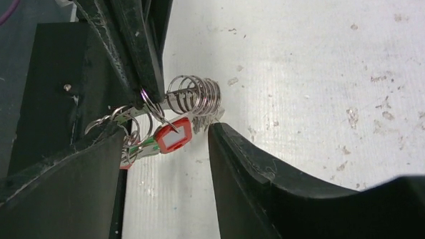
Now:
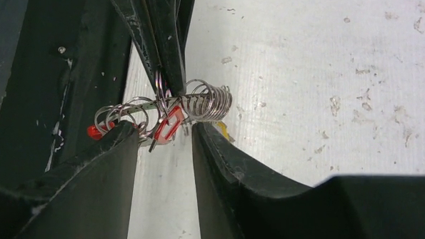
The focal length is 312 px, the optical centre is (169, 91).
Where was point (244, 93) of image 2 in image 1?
[254, 114]
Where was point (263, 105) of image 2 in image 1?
[275, 124]
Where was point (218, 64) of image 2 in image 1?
[225, 87]
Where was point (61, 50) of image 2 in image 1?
[67, 88]
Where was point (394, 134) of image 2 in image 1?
[423, 143]
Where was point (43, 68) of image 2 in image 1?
[51, 107]
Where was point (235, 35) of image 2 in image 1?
[239, 55]
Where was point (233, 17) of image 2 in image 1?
[236, 37]
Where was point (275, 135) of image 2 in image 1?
[292, 155]
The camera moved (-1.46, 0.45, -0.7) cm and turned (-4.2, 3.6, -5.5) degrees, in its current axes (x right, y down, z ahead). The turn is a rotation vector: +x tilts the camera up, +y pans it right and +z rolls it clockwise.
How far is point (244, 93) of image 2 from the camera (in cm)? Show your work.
Same point in image 1: (254, 114)
Lens distortion: small
Without the rotation = (254, 114) rotated by (4.2, -3.6, 5.5) degrees = (232, 98)
Disparity in x = 232 − 244 = -12 px
Pixels from centre = 232 − 169 = 63 px
Depth = (focal length × move right − pixels from centre × move ahead) ÷ disparity = (312 × (-1.46) − 63 × (-0.7)) ÷ (-12) = (-455.52 − (-44.1)) ÷ (-12) = -411.42 ÷ (-12) = 34.3 cm
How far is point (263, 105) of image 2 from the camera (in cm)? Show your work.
Same point in image 1: (275, 124)
Lens distortion: small
Without the rotation = (275, 124) rotated by (4.2, -3.6, 5.5) degrees = (251, 109)
Disparity in x = 251 − 263 = -12 px
Pixels from centre = 251 − 169 = 82 px
Depth = (focal length × move right − pixels from centre × move ahead) ÷ disparity = (312 × (-1.46) − 82 × (-0.7)) ÷ (-12) = (-455.52 − (-57.4)) ÷ (-12) = -398.12 ÷ (-12) = 33.2 cm
